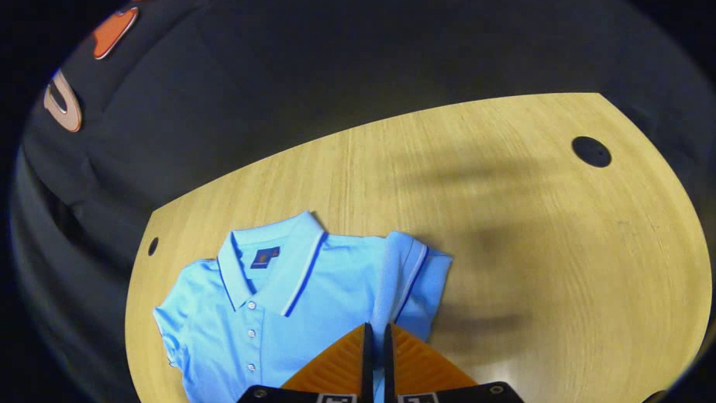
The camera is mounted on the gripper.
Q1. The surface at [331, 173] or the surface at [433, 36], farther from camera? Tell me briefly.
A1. Farther: the surface at [331, 173]

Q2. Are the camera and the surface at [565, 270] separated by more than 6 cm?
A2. yes

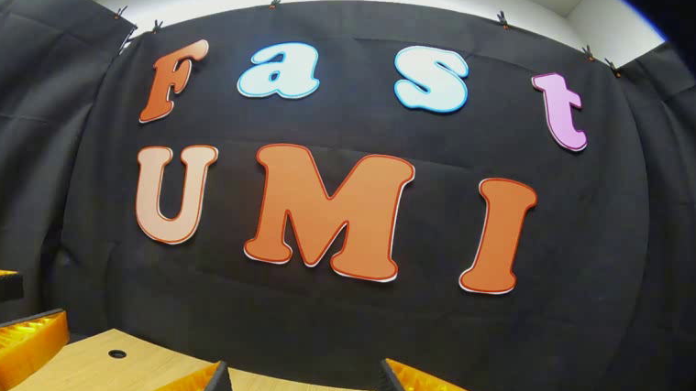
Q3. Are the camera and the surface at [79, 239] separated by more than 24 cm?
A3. yes

